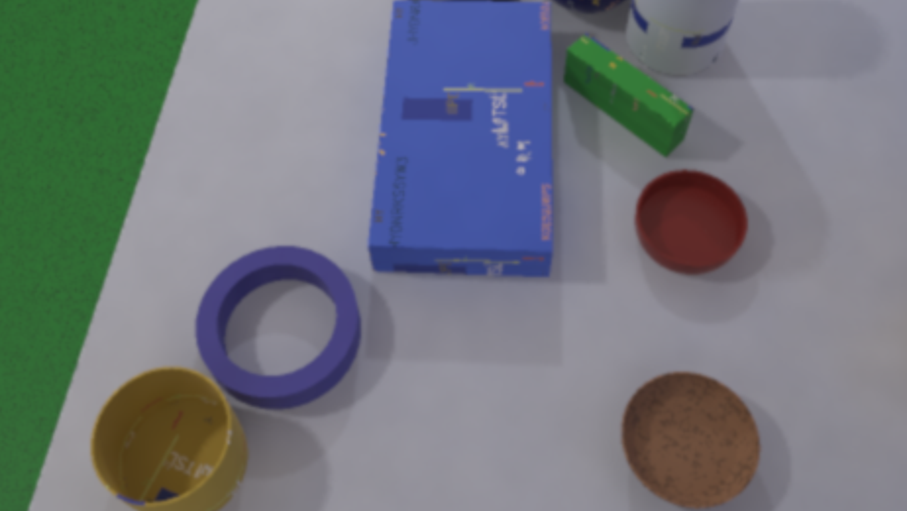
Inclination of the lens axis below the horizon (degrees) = 63°
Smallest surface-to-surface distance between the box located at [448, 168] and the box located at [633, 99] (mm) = 11 mm
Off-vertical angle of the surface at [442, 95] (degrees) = 90°
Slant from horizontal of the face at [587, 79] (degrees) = 89°
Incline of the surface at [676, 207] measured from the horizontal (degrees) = 0°
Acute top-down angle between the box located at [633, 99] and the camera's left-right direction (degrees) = 45°
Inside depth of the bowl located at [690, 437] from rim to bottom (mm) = 16 mm
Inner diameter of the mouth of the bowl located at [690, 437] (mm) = 78 mm
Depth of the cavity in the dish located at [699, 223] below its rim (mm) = 16 mm
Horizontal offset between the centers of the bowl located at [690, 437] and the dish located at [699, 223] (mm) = 150 mm
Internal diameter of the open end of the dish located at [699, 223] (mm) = 69 mm
